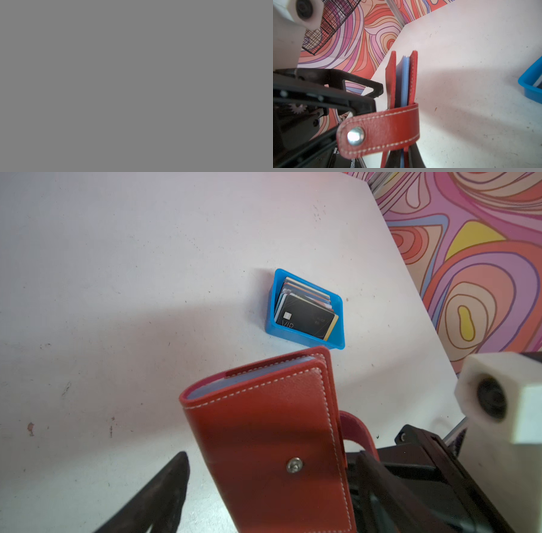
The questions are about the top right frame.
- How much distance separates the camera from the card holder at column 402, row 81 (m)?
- 0.073 m
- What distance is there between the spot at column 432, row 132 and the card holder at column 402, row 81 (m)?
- 0.180 m
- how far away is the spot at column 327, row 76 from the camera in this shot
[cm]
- 13.2 cm
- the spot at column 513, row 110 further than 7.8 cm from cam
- yep
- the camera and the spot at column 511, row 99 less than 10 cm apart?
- nope
